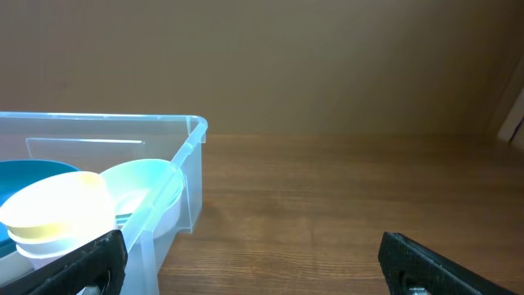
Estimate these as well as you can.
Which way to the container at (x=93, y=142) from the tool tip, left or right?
Left
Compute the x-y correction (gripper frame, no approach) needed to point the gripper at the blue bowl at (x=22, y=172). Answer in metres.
Left: 0.346 m, down: 0.121 m
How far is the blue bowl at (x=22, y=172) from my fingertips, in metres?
0.448 m
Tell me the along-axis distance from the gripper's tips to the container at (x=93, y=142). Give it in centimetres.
28.4 cm
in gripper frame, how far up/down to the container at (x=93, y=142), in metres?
Down: 0.085 m
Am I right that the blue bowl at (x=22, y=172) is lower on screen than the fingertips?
No
